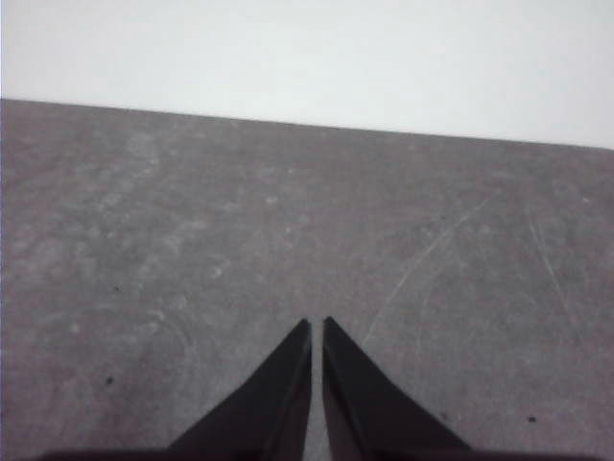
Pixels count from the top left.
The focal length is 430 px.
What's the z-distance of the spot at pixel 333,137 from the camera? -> Approximately 65.4 cm
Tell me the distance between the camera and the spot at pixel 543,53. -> Approximately 61.8 cm
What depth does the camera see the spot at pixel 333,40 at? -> Approximately 62.4 cm
